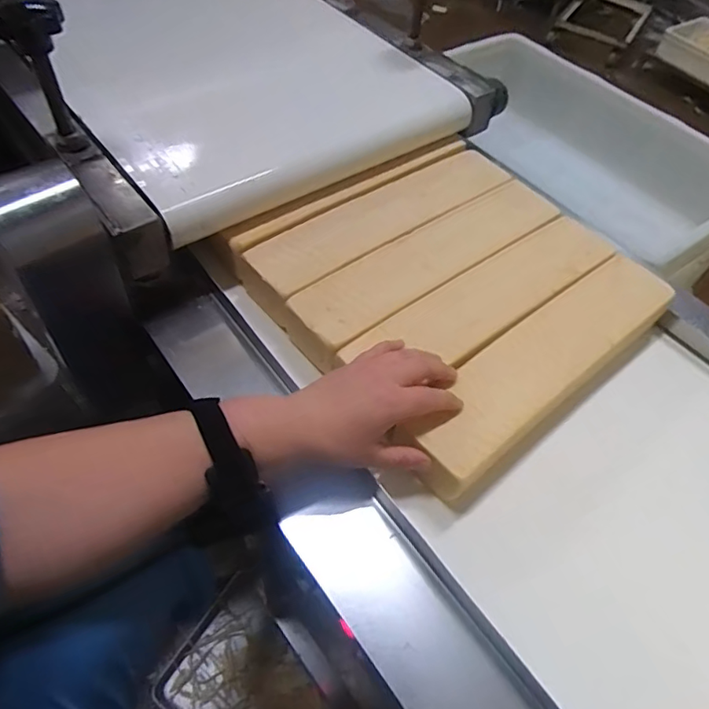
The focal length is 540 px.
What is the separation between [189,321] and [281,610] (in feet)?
2.343

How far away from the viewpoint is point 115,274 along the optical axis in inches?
21.51

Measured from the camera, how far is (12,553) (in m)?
0.323

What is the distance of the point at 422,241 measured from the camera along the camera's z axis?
23.18 inches

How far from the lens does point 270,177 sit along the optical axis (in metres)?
0.573

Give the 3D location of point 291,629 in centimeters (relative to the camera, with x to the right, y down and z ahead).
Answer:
(-11.8, 51.2, 101.0)

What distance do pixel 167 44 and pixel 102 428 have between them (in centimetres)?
81.2

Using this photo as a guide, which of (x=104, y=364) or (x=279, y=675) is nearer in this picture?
(x=104, y=364)

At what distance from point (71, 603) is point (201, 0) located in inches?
35.91

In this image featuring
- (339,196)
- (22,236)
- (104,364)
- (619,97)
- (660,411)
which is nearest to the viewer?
(22,236)

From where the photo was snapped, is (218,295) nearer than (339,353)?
No

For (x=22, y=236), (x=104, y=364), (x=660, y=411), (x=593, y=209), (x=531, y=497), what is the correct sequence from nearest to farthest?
(x=22, y=236) → (x=531, y=497) → (x=660, y=411) → (x=104, y=364) → (x=593, y=209)

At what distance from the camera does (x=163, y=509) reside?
373 mm

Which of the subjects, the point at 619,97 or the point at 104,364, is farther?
the point at 619,97

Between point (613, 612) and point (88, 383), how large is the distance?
2.184ft

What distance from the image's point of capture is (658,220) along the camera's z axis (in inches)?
42.74

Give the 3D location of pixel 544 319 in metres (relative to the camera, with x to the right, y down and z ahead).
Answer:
(0.188, -0.035, 0.535)

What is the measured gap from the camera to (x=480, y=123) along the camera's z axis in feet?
2.364

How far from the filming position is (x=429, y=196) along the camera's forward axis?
0.625 meters

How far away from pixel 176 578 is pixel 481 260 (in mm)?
422

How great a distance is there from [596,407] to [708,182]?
2.337 ft

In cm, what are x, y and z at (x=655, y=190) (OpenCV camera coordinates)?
(58.9, -32.1, 106.1)

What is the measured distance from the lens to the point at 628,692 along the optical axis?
0.407 metres
